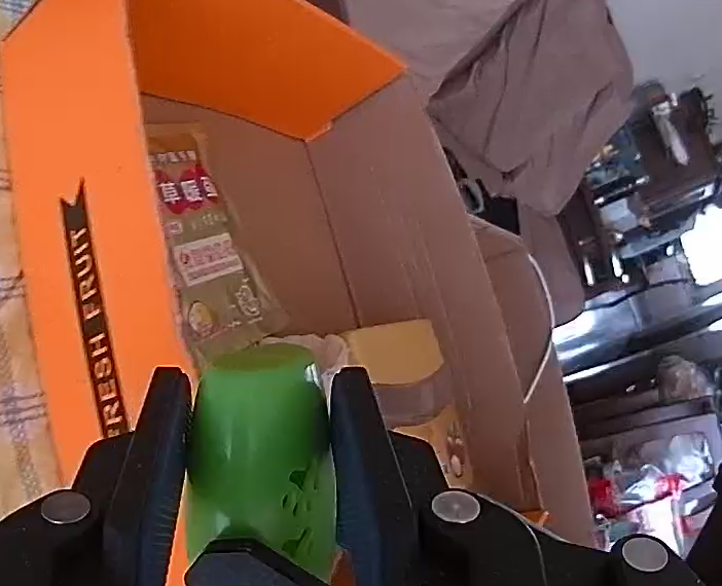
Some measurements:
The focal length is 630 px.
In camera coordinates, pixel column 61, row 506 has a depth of 7.5 cm.
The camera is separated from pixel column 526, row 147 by 163.9 cm.
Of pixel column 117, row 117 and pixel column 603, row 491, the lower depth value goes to pixel column 117, row 117.
